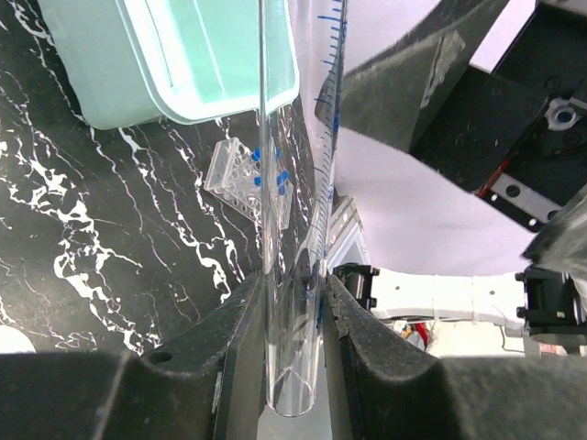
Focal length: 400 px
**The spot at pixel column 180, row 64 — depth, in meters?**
0.501

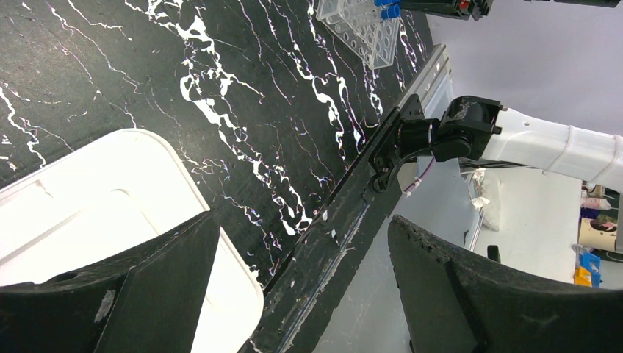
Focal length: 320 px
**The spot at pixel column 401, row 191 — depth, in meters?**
0.569

